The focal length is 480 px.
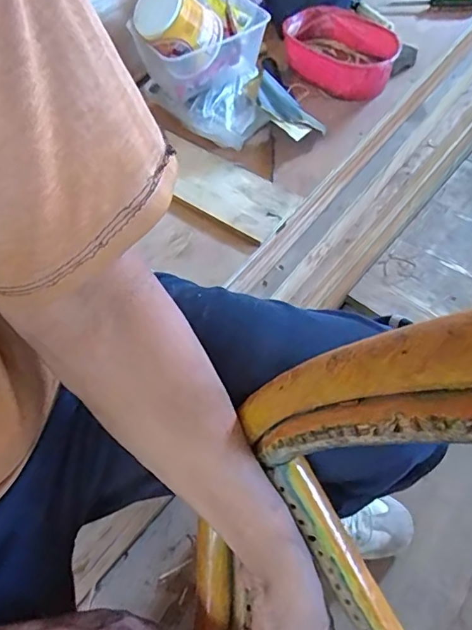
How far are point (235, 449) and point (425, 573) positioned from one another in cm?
51.2

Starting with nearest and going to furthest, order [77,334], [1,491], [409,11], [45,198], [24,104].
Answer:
1. [24,104]
2. [45,198]
3. [77,334]
4. [1,491]
5. [409,11]

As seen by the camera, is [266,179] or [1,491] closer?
[1,491]

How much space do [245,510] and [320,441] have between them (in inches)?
3.22

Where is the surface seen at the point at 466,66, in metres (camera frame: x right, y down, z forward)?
(0.426, -0.458, 0.897)

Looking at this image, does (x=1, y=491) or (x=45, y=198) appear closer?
(x=45, y=198)

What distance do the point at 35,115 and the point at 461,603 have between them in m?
0.752

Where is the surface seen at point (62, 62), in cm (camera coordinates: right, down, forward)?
(-7.1, -10.3, 20.2)

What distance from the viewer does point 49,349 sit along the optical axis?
276mm

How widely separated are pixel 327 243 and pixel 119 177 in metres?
0.524

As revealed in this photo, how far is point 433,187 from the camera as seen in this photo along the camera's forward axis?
40.77 inches

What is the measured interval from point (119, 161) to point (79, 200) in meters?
0.027

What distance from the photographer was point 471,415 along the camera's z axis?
0.174 meters

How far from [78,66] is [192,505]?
10.25 inches

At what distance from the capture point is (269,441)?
0.317 metres

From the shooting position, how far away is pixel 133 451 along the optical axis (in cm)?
31.2

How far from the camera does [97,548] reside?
0.577m

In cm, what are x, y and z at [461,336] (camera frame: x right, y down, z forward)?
(7.7, 0.7, 16.4)

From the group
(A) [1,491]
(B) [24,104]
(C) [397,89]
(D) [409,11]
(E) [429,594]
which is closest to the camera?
(B) [24,104]

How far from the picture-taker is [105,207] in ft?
0.776

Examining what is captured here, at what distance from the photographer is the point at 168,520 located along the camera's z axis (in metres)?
0.708

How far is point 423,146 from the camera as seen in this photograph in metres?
0.875

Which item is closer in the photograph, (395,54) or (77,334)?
(77,334)
